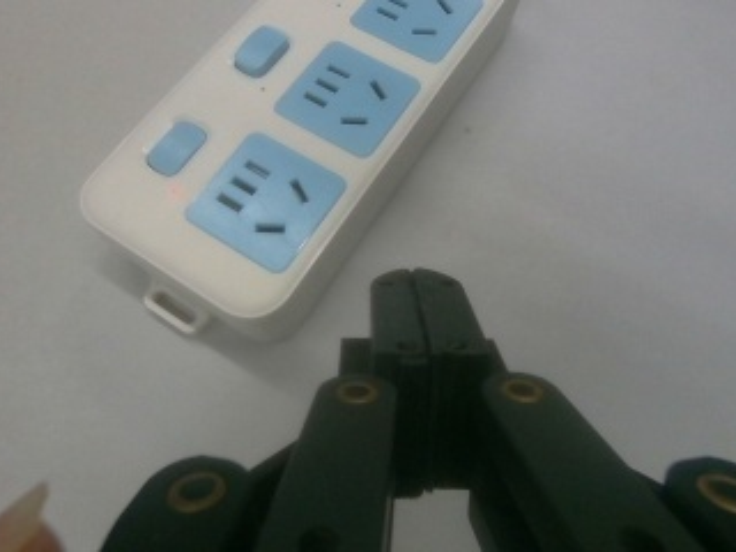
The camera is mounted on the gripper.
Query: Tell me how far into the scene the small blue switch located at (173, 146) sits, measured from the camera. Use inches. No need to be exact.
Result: About 6 inches.
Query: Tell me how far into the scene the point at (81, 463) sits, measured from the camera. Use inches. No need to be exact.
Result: About 6 inches.
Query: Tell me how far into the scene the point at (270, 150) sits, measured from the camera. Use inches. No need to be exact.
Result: About 6 inches.
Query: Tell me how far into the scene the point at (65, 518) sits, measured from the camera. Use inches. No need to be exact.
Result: About 5 inches.
